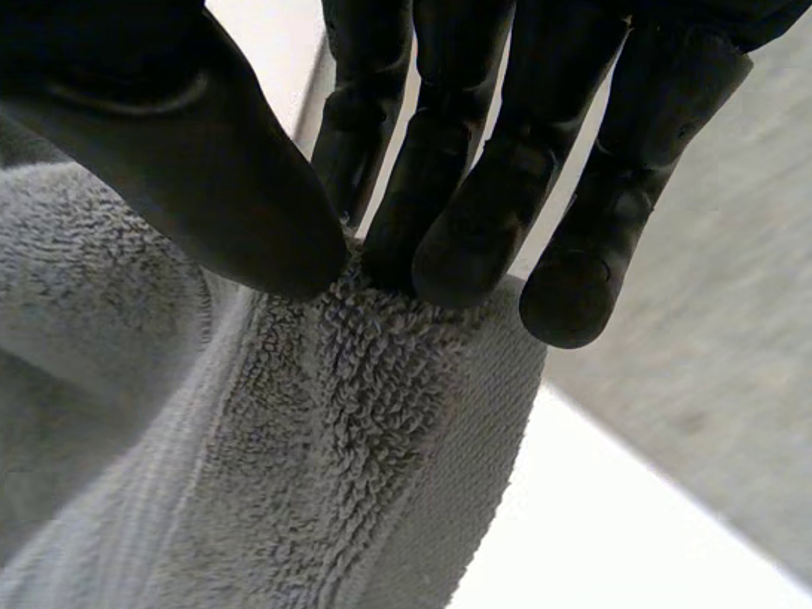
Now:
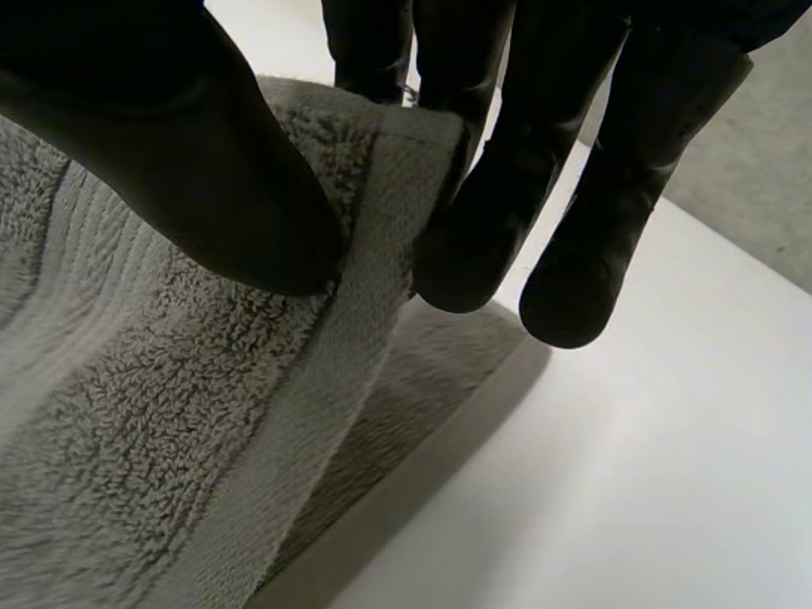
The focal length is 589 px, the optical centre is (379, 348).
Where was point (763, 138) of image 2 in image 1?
[801, 481]
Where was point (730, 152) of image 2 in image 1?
[771, 486]
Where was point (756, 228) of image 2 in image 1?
[803, 558]
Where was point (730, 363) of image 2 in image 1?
out of view
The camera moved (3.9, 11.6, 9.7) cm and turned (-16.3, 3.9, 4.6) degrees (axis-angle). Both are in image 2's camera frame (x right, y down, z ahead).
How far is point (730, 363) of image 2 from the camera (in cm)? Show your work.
In image 1: out of view, so can't triangulate
Estimated depth ≈ 40.8 cm
